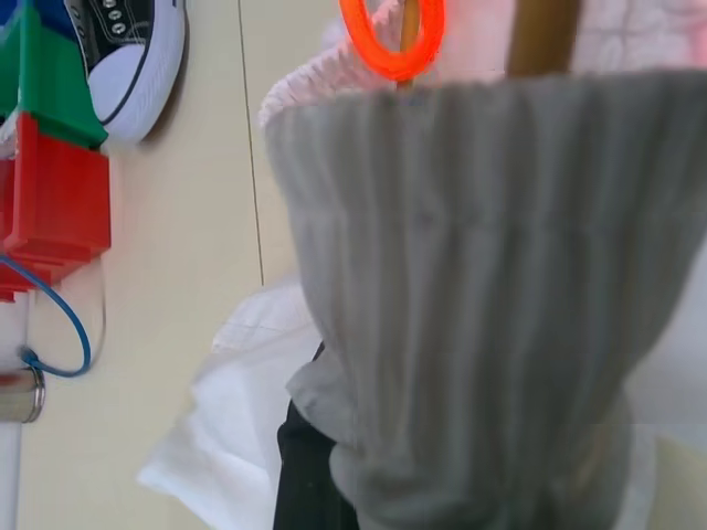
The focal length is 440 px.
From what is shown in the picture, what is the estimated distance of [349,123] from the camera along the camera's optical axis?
0.105m

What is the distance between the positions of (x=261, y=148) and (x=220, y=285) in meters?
0.094

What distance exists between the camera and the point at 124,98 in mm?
332

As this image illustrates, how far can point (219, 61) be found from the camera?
0.331m

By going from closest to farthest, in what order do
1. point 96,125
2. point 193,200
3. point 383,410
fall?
1. point 383,410
2. point 193,200
3. point 96,125

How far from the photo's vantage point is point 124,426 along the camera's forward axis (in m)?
0.337

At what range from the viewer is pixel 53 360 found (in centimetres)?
44.4

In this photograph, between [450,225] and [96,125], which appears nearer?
[450,225]

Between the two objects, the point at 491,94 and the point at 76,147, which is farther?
the point at 76,147

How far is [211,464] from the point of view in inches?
7.49

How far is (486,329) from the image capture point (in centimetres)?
9.1

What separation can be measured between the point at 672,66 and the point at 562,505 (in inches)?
4.94

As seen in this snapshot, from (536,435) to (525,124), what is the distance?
0.228ft

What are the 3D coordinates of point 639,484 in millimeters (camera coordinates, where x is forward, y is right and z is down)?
(127, 84, 65)

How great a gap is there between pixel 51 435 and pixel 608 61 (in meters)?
0.528

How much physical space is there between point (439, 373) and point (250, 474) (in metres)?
0.130

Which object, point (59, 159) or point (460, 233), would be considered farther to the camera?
point (59, 159)

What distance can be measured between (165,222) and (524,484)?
0.332 m

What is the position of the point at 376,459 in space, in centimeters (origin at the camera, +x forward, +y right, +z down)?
(7.3, 0.4, 3.3)

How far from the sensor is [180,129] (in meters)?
0.351

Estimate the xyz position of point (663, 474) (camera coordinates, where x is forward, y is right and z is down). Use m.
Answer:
(0.135, 0.097, 0.065)

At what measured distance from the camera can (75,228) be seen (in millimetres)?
379

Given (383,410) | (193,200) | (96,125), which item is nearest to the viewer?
(383,410)
